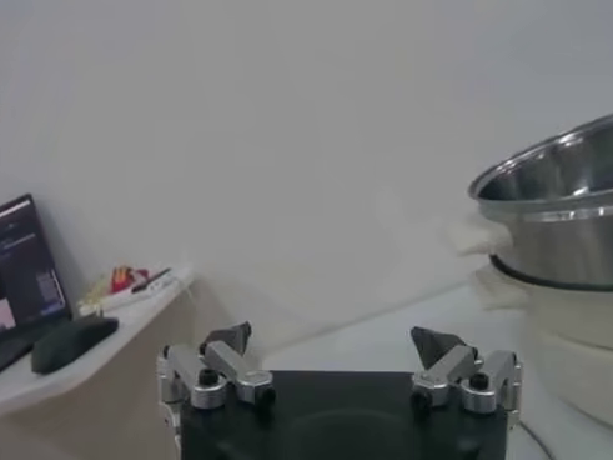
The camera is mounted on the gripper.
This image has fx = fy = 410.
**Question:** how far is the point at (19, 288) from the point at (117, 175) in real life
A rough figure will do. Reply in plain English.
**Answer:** Roughly 29 cm.

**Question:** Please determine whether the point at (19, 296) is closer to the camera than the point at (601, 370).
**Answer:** No.

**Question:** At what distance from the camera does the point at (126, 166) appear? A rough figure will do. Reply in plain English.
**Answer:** 75 cm from the camera.

